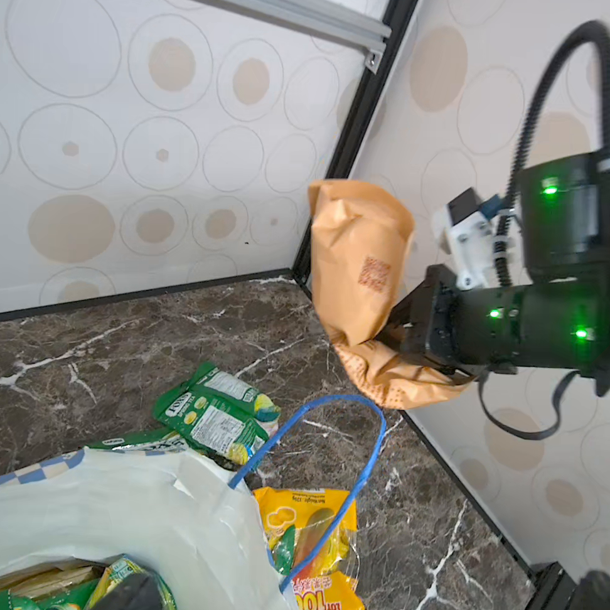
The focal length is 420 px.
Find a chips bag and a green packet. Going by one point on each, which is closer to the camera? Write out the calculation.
Chips bag: at (296, 512), depth ≈ 49.5 cm
Green packet: at (216, 426), depth ≈ 56.3 cm
Compare the depths: 49.5 < 56.3
Answer: chips bag
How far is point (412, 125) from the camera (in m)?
0.70
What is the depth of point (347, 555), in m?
0.56
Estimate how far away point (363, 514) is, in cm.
60.8
